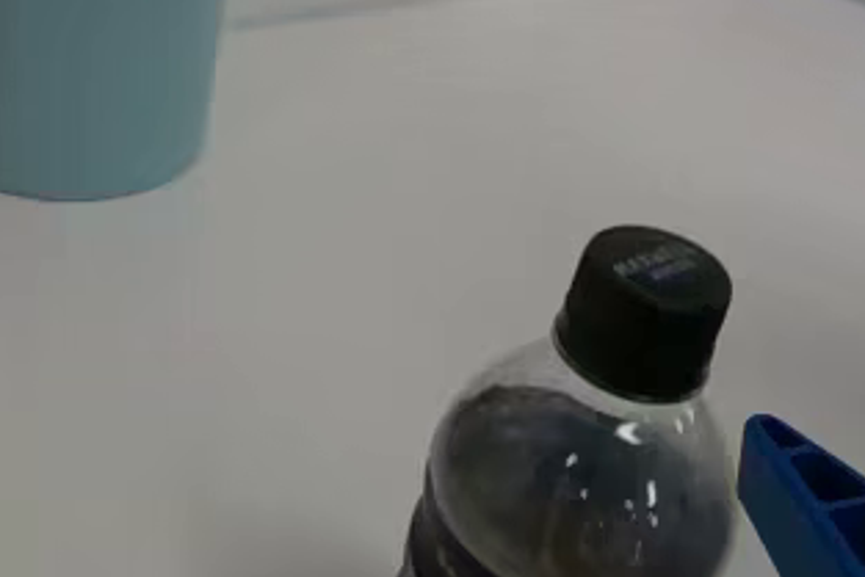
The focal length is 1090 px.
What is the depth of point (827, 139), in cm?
71.8
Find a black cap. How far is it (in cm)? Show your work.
Pixel: (645, 305)
Edge pixels: (571, 289), (718, 338)
Apparent size = √((718 − 571)² + (338 − 289)²) = 155 px
Real size ≈ 2.9 cm
Depth = focal length × real size ÷ apparent size = 1090 × 2.9 ÷ 155 = 20.4 cm
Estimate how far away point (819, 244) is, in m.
0.596
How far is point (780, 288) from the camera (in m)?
0.550
